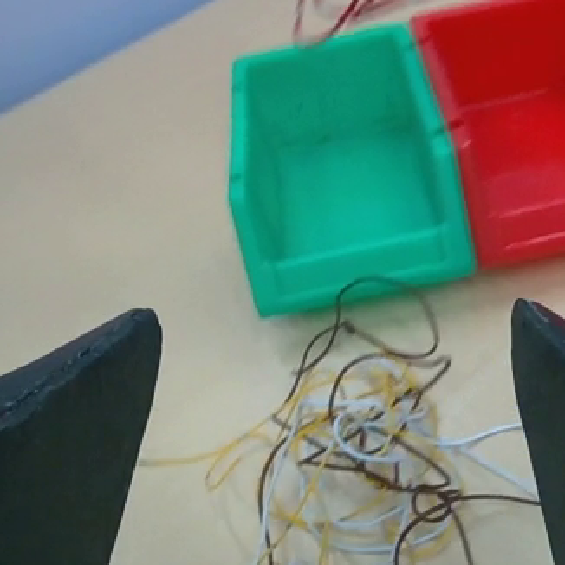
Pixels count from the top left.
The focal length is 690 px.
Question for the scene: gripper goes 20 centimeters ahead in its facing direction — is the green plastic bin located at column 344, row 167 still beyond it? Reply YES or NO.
YES
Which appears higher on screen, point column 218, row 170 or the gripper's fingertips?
point column 218, row 170
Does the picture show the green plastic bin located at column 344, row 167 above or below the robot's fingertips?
above
